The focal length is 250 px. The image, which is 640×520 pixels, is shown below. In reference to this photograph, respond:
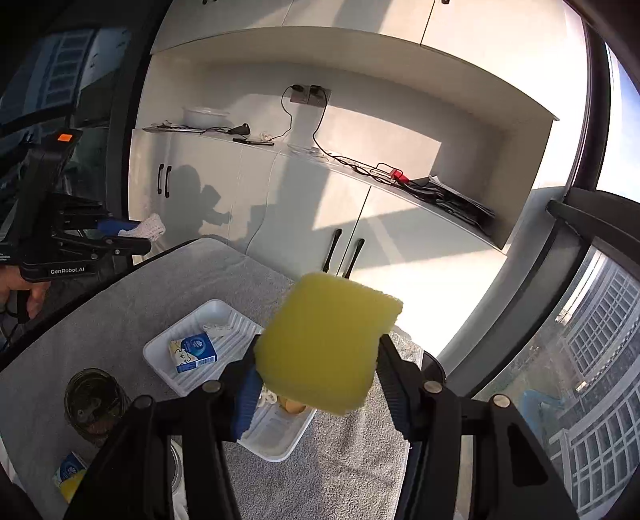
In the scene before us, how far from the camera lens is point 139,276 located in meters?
0.462

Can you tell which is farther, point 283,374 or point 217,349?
point 217,349

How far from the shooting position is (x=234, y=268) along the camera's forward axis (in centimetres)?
60.4

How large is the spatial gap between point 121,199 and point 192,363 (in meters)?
1.194

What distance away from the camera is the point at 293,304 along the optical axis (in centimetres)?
11.4

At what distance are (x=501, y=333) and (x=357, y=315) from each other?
59.4cm

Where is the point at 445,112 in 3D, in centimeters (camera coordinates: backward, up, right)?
(-68.3, 62.9, 47.3)

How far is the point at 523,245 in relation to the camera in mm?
447

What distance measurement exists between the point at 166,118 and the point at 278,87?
587 millimetres

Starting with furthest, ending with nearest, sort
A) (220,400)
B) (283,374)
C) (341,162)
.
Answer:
(341,162) > (283,374) > (220,400)

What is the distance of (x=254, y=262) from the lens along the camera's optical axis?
0.650 metres

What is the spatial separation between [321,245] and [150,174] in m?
0.842

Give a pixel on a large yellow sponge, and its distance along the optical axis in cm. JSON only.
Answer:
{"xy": [324, 344], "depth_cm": 10.2}

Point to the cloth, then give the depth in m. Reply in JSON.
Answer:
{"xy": [152, 226], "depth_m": 0.201}

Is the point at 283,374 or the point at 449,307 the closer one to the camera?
the point at 283,374

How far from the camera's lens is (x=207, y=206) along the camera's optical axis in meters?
0.750

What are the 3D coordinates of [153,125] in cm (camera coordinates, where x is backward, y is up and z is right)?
(-78.0, 71.9, -79.0)

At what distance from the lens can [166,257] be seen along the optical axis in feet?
1.801

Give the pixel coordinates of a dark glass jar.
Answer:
(96, 400)

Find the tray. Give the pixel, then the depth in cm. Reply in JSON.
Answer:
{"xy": [160, 352], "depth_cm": 33.2}

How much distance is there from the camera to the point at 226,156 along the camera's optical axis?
0.645m
